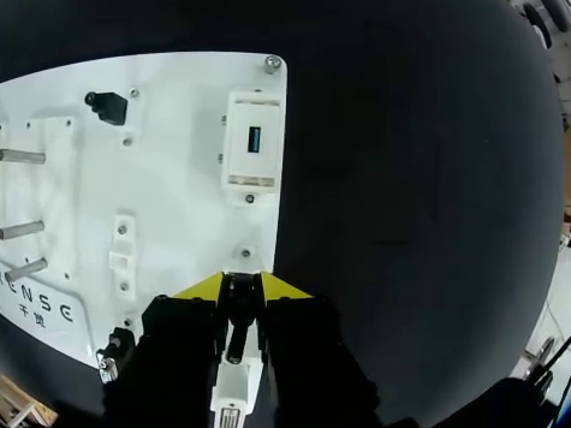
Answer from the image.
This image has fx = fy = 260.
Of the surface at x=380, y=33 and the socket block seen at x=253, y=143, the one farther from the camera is the surface at x=380, y=33.
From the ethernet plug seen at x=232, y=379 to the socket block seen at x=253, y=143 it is 5 inches.
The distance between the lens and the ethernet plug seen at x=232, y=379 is 5 inches.
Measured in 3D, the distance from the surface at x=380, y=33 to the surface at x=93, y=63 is 8 inches.
